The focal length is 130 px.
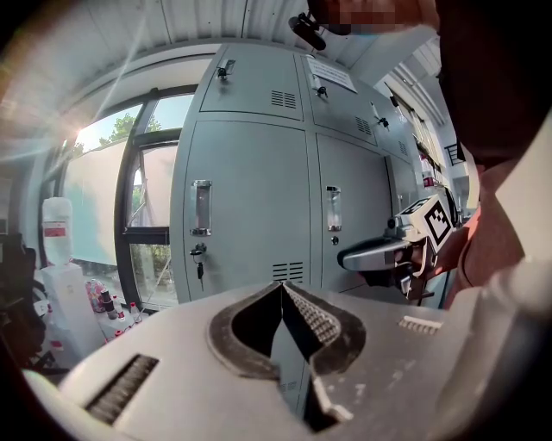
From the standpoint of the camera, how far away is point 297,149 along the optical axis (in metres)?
0.28

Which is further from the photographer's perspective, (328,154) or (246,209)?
(328,154)

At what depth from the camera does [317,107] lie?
30.7 centimetres

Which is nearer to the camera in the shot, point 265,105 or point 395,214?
point 265,105

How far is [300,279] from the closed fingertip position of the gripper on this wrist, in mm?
186

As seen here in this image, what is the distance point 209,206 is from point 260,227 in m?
0.11

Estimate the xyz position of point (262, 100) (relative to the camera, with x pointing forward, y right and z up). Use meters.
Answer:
(0.266, -0.042, 0.311)

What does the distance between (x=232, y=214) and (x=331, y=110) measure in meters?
0.42

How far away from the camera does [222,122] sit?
0.792 ft

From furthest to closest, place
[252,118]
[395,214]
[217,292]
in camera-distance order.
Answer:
[395,214], [252,118], [217,292]

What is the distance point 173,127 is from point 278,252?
136.3 cm

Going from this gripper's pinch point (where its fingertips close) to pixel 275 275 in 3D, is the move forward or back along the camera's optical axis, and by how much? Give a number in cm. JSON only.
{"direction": "forward", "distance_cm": 15.1}

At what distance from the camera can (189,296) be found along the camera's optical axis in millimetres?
214

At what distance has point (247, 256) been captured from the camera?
24.8cm

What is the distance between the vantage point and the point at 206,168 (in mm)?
233

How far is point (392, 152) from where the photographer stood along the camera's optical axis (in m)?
0.39

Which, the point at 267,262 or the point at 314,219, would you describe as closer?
the point at 267,262

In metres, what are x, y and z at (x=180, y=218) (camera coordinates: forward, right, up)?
(0.217, -0.189, 0.003)

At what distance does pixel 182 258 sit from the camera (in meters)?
0.21

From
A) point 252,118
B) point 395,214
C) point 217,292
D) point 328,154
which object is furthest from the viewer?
point 395,214

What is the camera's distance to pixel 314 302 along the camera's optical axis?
0.07m

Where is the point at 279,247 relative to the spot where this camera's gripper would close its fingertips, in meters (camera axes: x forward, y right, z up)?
(0.155, -0.007, -0.004)

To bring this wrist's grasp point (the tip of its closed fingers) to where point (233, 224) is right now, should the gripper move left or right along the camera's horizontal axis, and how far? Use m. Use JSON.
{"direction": "left", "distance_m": 0.096}

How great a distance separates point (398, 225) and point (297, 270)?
219 mm

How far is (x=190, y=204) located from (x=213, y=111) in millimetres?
229

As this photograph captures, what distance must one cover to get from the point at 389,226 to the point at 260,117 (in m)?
0.36

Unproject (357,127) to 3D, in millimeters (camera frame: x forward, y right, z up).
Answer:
(344, 263, 309)
